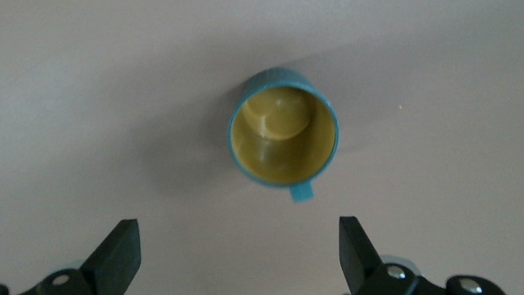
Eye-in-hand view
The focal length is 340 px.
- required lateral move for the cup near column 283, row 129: right
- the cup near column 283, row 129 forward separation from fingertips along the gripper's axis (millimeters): 177
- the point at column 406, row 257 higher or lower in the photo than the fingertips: lower
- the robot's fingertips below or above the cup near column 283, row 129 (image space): below
